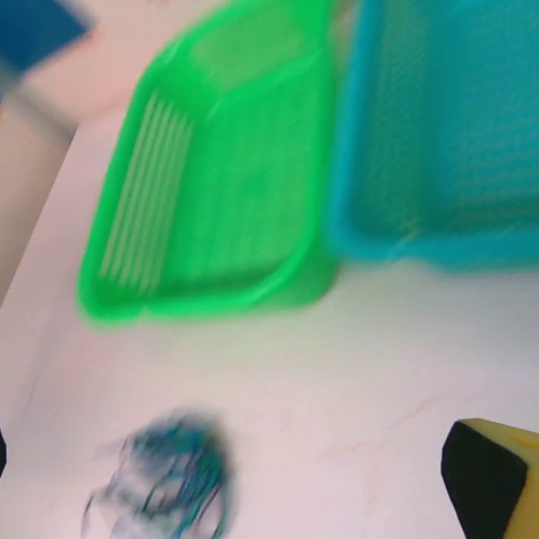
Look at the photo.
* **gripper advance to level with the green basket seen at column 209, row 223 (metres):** 0.408
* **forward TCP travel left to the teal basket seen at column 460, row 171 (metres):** 0.278
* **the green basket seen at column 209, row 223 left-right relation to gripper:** left
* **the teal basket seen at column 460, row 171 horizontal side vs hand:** right
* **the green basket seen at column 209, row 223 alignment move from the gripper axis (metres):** left: 0.013; down: 0.103
